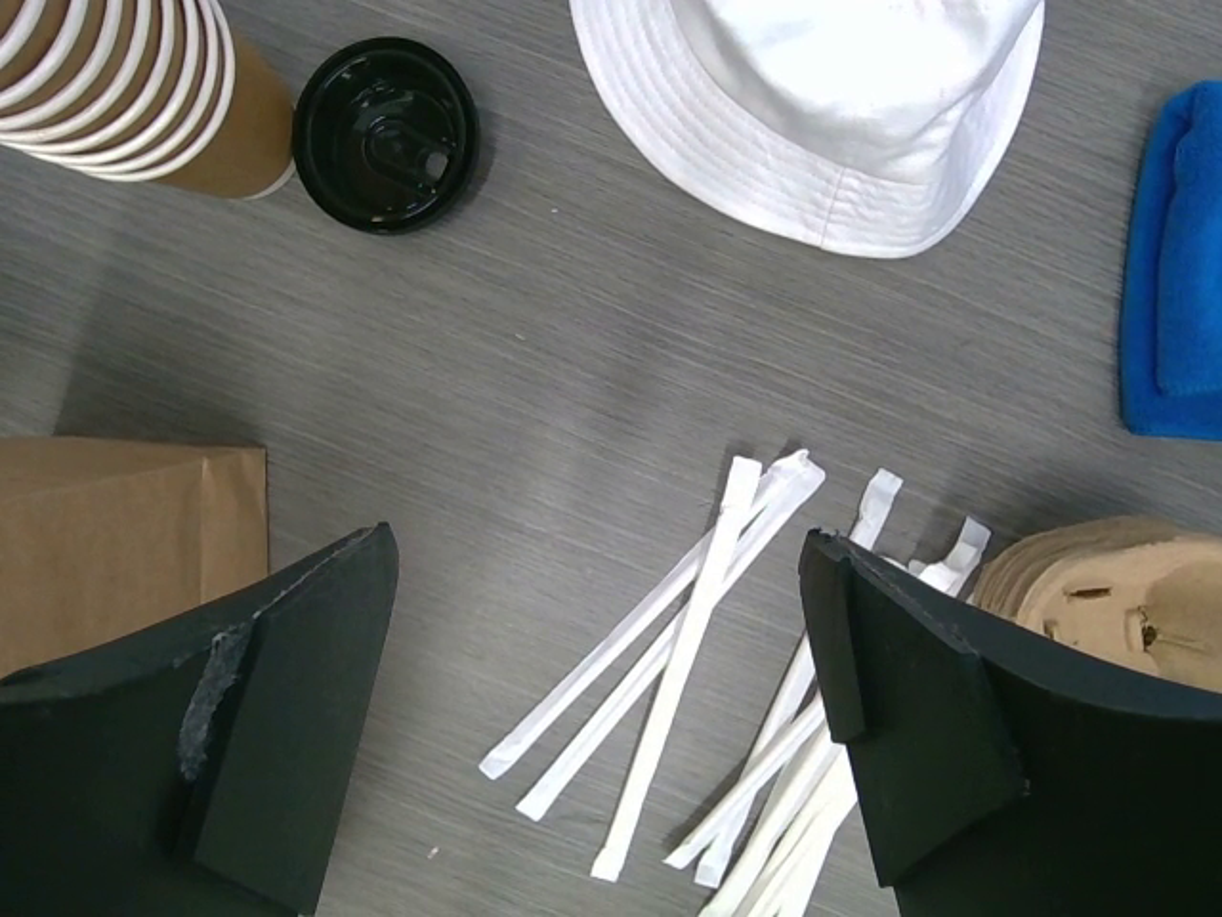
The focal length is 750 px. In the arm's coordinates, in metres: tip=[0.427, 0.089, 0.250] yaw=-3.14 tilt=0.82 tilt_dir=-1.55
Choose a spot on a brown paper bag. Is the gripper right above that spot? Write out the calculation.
Brown paper bag: at (121, 533)
Where the gripper would land: (618, 469)
Gap right in the picture ≈ -0.179 m
Gap up in the picture ≈ -0.018 m
Picture right, in the arm's axes = (cos(yaw), sin(yaw)) = (cos(-3.14), sin(-3.14)) = (-1.000, -0.002)
Picture up, in the arm's axes = (-sin(yaw), cos(yaw)) = (0.002, -1.000)
Move = gap right × picture right + gap up × picture up = -0.179 × (-1.000, -0.002) + (-0.018) × (0.002, -1.000) = (0.179, 0.018) m
Target = tip + move = (0.427, 0.089) + (0.179, 0.018) = (0.606, 0.107) m
Length of the move = √(0.179² + 0.018²) = 0.180 m
Lined up (within 0.02 m)? 0.180 ≥ 0.02, so no
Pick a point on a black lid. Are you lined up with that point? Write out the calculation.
Black lid: at (384, 123)
Where the gripper would land: (618, 469)
Gap right in the picture ≈ -0.115 m
Gap up in the picture ≈ 0.169 m
Picture right, in the arm's axes = (cos(yaw), sin(yaw)) = (cos(-3.14), sin(-3.14)) = (-1.000, -0.002)
Picture up, in the arm's axes = (-sin(yaw), cos(yaw)) = (0.002, -1.000)
Move = gap right × picture right + gap up × picture up = -0.115 × (-1.000, -0.002) + 0.169 × (0.002, -1.000) = (0.115, -0.169) m
Target = tip + move = (0.427, 0.089) + (0.115, -0.169) = (0.542, -0.080) m
Length of the move = √(0.115² + (-0.169)²) = 0.204 m
Lined up (within 0.02 m)? 0.204 ≥ 0.02, so no
